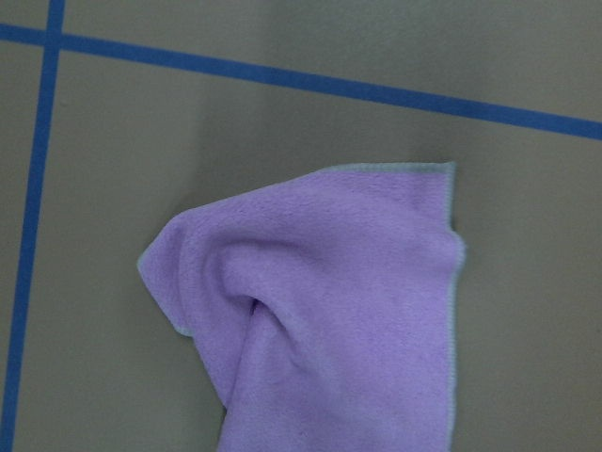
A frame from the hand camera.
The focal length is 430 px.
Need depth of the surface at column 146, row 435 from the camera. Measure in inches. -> Its depth is about 11.4 inches.
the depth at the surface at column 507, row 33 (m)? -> It's roughly 0.250 metres from the lens.
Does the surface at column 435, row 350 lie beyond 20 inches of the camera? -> no
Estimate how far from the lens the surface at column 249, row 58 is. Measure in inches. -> It's roughly 10.2 inches from the lens.
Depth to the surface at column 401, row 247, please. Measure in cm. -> Looks like 26.0 centimetres.
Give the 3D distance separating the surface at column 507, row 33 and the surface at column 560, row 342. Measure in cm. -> It comes to 18.8 centimetres.
